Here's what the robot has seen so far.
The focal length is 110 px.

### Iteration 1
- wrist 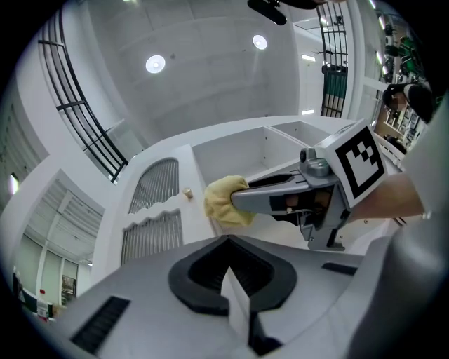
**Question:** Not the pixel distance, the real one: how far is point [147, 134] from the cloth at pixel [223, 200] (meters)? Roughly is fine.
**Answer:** ~3.7 m.

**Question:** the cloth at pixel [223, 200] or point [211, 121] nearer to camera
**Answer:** The cloth at pixel [223, 200].

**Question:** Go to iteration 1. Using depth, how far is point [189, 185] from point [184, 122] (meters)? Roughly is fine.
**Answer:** ~3.3 m.


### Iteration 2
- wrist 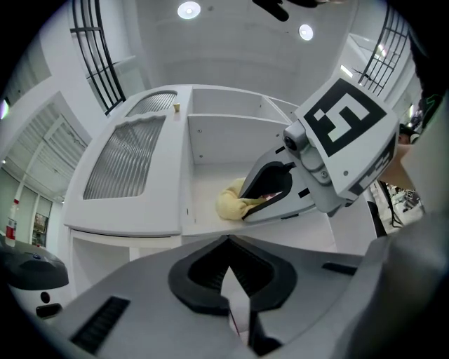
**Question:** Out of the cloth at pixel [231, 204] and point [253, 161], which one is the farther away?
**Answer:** Point [253, 161].

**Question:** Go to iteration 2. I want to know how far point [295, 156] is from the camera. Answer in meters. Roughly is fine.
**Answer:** ~0.1 m.

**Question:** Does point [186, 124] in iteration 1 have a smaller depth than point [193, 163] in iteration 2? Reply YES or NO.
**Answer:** NO.

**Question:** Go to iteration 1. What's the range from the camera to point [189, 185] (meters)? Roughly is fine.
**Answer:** ~0.3 m.

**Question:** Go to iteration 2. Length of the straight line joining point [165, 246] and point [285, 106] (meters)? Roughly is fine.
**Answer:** ~0.9 m.

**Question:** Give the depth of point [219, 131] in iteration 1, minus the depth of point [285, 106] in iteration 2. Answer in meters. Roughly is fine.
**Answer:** 0.7 m.

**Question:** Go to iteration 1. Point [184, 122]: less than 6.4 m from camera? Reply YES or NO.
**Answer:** YES.

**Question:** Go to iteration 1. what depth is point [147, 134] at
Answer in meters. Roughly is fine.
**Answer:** ~2.6 m.

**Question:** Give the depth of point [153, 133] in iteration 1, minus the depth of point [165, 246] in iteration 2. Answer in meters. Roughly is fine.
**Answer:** 2.6 m.

